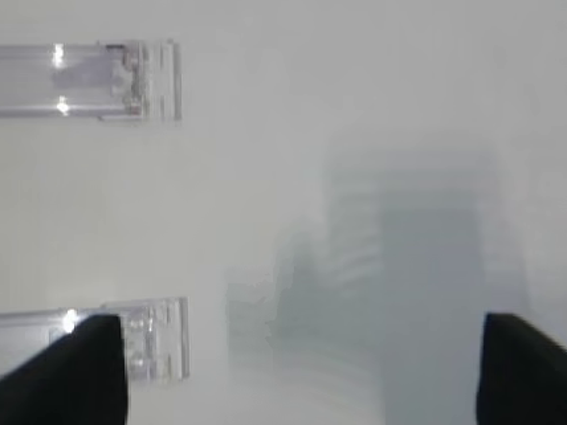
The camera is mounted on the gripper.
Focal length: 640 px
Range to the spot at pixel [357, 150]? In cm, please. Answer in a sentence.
In this image, the depth of the spot at pixel [357, 150] is roughly 31.6 centimeters.
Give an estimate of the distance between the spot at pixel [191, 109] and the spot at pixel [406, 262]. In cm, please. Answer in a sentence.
The direct distance between the spot at pixel [191, 109] and the spot at pixel [406, 262] works out to 12.8 centimeters.
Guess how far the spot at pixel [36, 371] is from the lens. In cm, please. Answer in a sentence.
The spot at pixel [36, 371] has a depth from the camera of 9.5 centimeters.
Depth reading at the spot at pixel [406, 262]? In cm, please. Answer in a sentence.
From the viewpoint of this photo, the spot at pixel [406, 262] is 31.5 centimeters away.
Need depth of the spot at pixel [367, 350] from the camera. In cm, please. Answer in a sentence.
The z-distance from the camera to the spot at pixel [367, 350] is 31.1 centimeters.
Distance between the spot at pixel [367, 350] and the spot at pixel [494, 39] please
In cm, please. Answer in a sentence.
The vector from the spot at pixel [367, 350] to the spot at pixel [494, 39] has a length of 16.7 centimeters.
